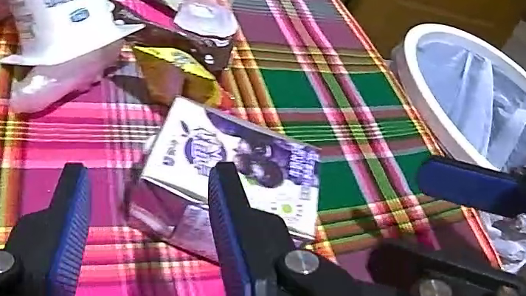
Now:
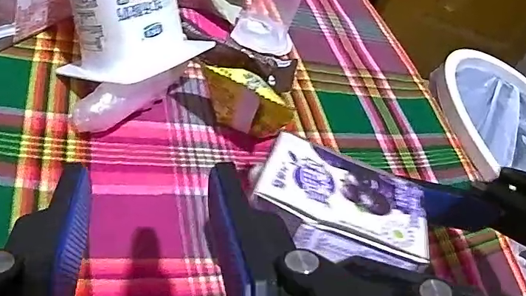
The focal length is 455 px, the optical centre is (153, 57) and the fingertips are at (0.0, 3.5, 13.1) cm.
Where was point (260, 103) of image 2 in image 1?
[186, 78]
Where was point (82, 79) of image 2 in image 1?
[19, 65]
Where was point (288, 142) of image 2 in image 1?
[181, 111]
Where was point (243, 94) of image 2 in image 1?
[170, 71]
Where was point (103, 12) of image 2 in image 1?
[32, 1]
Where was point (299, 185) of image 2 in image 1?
[189, 160]
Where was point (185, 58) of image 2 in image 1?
[111, 40]
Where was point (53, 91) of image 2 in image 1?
out of view
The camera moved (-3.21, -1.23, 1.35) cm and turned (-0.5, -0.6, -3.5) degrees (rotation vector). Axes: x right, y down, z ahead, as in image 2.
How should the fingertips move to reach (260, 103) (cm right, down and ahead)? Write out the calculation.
In image 1: (186, 78)
Lens distortion: small
Corrected for the turn = (186, 78) rotated by (0.5, 0.6, 3.5) degrees = (190, 76)
Shift in x = 190 − 260 = -70 px
Pixels from centre = 190 − 153 = 37 px
Depth = (focal length × move right − pixels from centre × move ahead) ÷ shift = (455 × (-3.21) − 37 × 1.35) ÷ (-70) = (-1460.55 − 49.95) ÷ (-70) = -1510.5 ÷ (-70) = 21.6 cm
Right of the camera ≈ 5.2 cm
Down from the camera ≈ 2.3 cm
From the fingertips = (right, down, depth) − fingertips = (5.2, 2.3, 21.6) − (0.0, 3.5, 13.1) = (5.2, -1.2, 8.5) cm
Between the fingers? no
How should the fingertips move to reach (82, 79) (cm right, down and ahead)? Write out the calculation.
In image 1: (19, 65)
Lens distortion: small
Corrected for the turn = (19, 65) rotated by (0.5, 0.6, 3.5) degrees = (24, 53)
Shift in x = 24 − 82 = -58 px
Pixels from centre = 24 − 153 = -129 px
Depth = (focal length × move right − pixels from centre × move ahead) ÷ shift = (455 × (-3.21) − (-129) × 1.35) ÷ (-58) = (-1460.55 − (-174.15)) ÷ (-58) = -1286.4 ÷ (-58) = 22.2 cm
Right of the camera = (x − centre x) × depth ÷ focal length = (82 − 153) × 22.2 ÷ 455 = -3.5 cm
Down from the camera = (y − centre y) × depth ÷ focal length = (79 − 57) × 22.2 ÷ 455 = 1.1 cm
From the fingertips = (right, down, depth) − fingertips = (-3.5, 1.1, 22.2) − (0.0, 3.5, 13.1) = (-3.5, -2.4, 9.1) cm
Between the fingers? no
